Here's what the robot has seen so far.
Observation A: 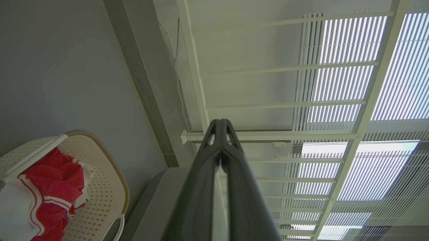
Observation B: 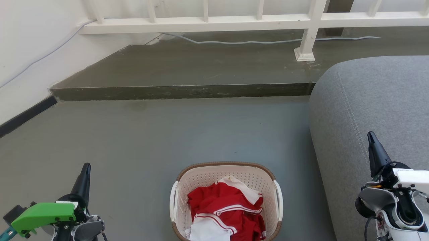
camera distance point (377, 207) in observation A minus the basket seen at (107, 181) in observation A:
785 millimetres.
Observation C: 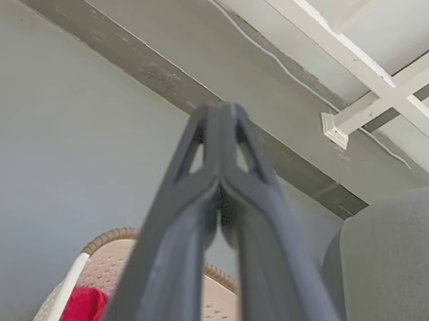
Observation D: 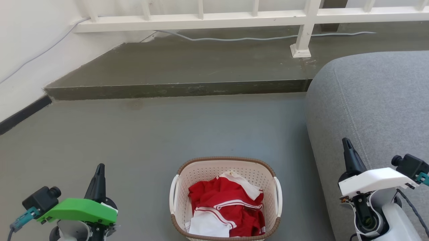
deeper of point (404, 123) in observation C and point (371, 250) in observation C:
Point (404, 123) in observation C.
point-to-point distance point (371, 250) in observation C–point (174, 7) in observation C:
558 millimetres.
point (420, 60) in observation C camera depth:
868 millimetres.
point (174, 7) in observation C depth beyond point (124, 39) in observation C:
128 millimetres.
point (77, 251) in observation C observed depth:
558 millimetres.
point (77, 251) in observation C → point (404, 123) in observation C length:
952 millimetres.
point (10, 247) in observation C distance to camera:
506 millimetres.
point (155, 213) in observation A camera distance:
567 millimetres.
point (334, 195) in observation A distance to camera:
1105 millimetres.
